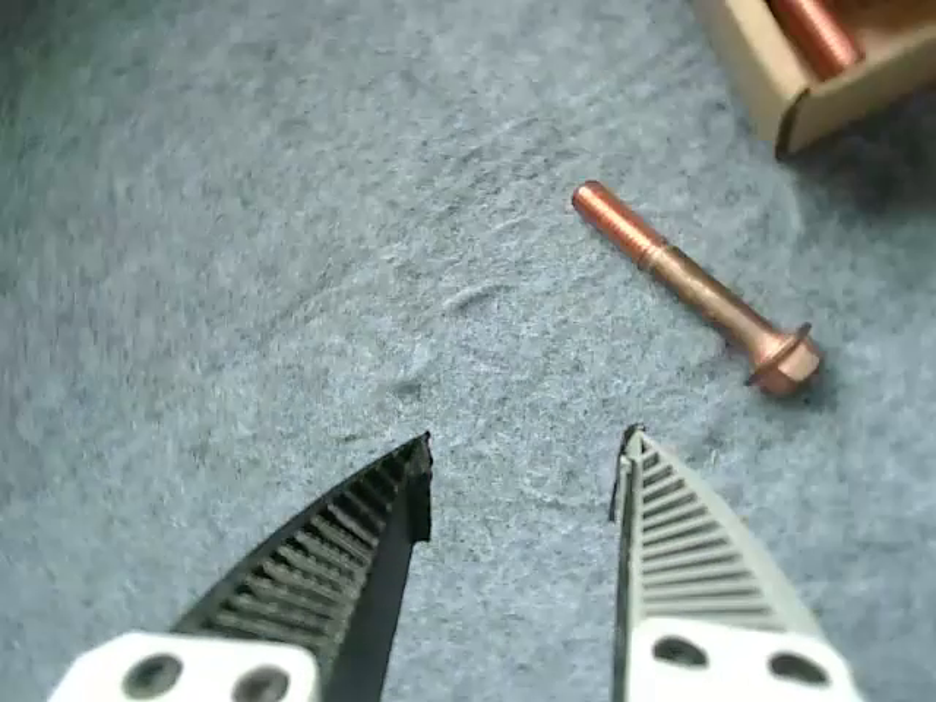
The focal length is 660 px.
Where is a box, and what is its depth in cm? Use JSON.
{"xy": [847, 88], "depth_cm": 12.0}
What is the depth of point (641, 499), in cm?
10.6
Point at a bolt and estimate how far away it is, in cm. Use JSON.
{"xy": [693, 285], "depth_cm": 16.4}
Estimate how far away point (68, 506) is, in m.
0.281
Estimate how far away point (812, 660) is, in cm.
7.3
